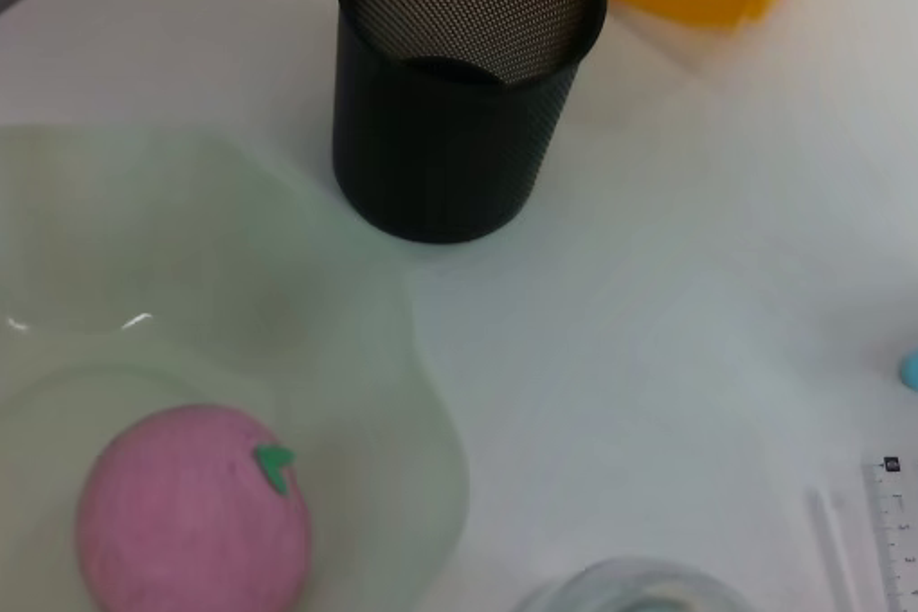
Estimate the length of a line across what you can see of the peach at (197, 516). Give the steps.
Real span ≈ 6.3 cm
Edge pixels: (76, 516), (308, 516)
Span in pixels = 308 - 76 = 232 px
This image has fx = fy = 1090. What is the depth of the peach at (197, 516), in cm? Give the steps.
Distance = focal length · real span / span in pixels = 1090 · 6.3 / 232 = 29.6 cm
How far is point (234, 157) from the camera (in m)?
0.349
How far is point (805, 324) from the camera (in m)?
0.405
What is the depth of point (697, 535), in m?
0.364
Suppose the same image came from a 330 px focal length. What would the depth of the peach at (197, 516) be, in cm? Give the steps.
Distance = focal length · real span / span in pixels = 330 · 6.3 / 232 = 9.0 cm
